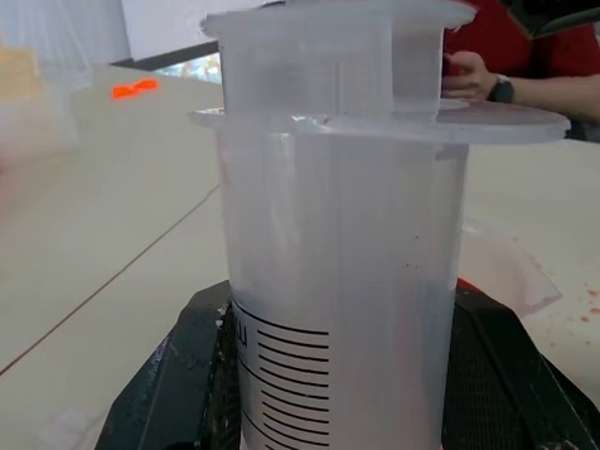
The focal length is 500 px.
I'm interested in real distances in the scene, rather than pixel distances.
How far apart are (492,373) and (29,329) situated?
282mm

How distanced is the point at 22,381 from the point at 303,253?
240mm

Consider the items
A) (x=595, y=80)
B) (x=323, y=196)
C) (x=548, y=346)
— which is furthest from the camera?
(x=595, y=80)

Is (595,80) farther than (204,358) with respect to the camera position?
Yes

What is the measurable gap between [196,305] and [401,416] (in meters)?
0.037

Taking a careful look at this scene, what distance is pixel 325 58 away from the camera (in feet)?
0.218

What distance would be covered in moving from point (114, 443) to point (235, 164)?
4.0 cm

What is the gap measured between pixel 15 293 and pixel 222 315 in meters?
0.280

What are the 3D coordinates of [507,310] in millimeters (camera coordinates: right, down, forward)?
(31, 13, 74)

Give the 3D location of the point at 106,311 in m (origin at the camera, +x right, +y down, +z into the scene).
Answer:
(-0.116, 0.052, 0.291)

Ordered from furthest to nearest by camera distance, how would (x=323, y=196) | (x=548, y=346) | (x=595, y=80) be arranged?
(x=595, y=80), (x=548, y=346), (x=323, y=196)

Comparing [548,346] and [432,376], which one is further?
[548,346]

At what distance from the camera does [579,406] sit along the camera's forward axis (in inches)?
2.41

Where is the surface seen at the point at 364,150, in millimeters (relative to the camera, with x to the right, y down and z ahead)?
(8, -9, 65)

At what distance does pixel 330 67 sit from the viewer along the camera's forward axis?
67mm

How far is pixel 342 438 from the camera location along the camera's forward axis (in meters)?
0.073

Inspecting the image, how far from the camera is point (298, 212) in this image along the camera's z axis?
0.067m

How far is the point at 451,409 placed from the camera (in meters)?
0.077

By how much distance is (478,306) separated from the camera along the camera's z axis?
75 millimetres

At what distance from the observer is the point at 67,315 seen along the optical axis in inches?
11.28

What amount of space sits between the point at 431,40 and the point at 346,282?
3.4 cm

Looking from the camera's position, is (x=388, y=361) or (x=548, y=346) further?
(x=548, y=346)

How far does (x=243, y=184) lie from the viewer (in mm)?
71
